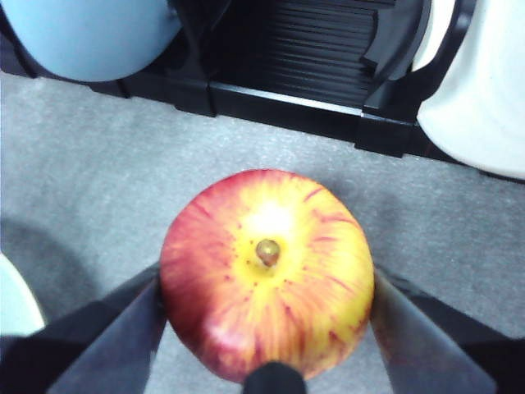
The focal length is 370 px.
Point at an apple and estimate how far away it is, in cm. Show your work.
Position in the image: (267, 267)
Endpoints: (161, 278), (372, 271)
Apparent size = √((372 - 161)² + (278 - 271)²) = 211 px
Physical size ≈ 6.2 cm
Distance from the camera = focal length × physical size / apparent size = 370 × 6.2 / 211 = 10.9 cm
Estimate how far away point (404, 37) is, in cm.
17.6
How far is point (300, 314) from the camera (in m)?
0.097
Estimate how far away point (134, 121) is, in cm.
21.0
